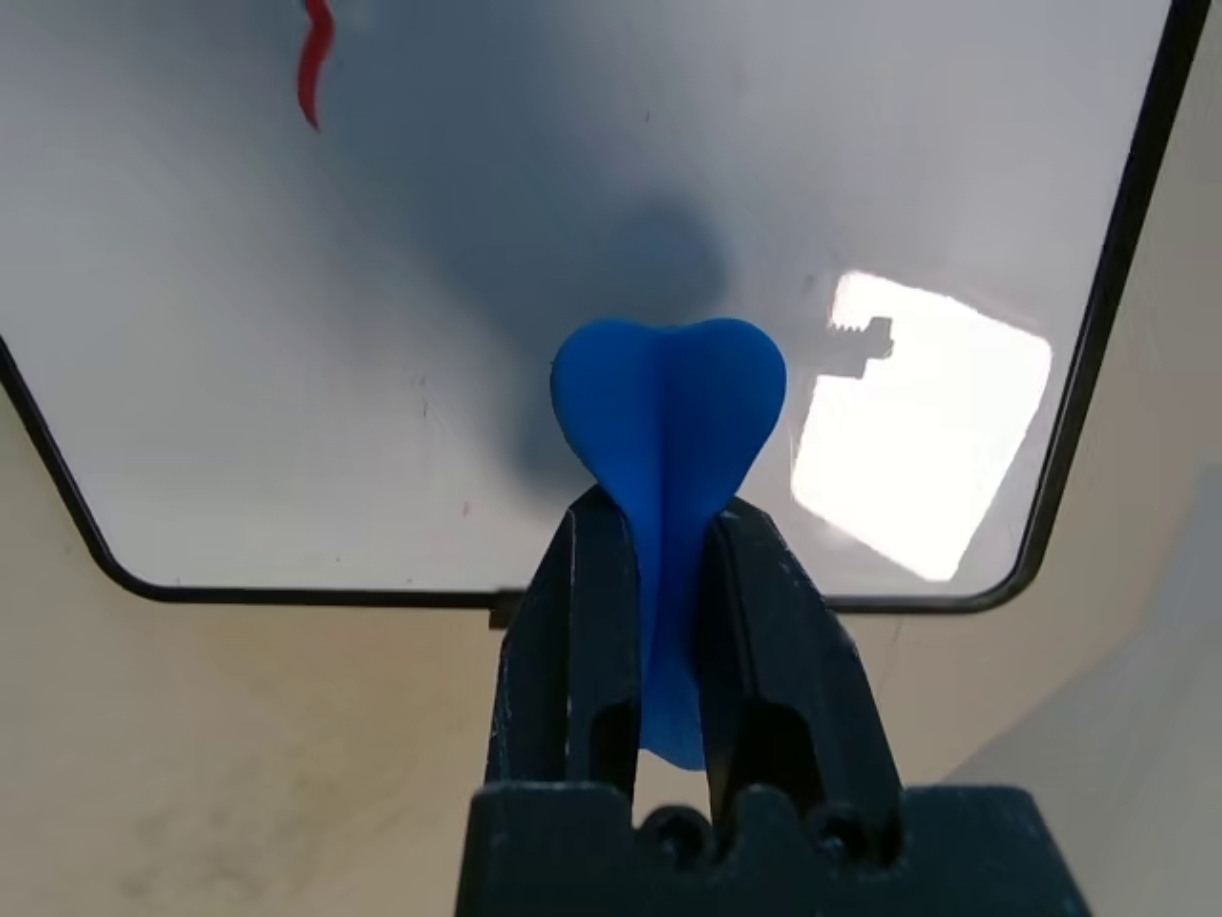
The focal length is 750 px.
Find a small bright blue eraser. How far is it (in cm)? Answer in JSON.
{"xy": [667, 430], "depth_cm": 10.5}
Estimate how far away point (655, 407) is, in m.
0.10
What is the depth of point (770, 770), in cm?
8.2
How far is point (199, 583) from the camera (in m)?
0.18
